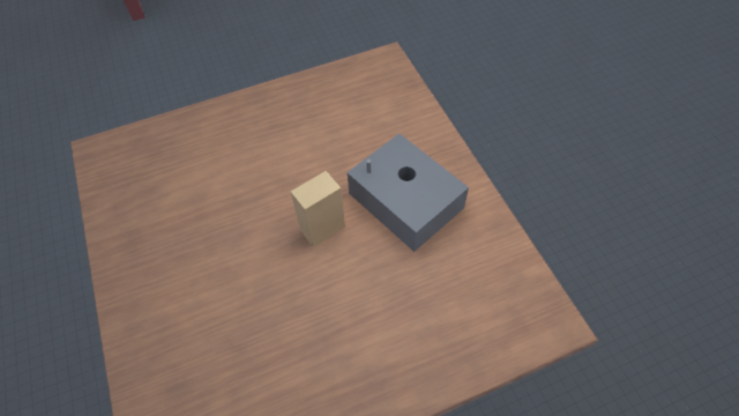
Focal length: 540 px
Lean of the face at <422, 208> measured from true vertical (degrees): 90
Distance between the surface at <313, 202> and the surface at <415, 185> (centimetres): 19.7
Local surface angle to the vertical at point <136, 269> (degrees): 90
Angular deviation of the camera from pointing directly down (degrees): 33
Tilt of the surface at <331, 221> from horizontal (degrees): 90
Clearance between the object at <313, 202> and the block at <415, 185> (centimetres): 5.0
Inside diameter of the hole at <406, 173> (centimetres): 3.3
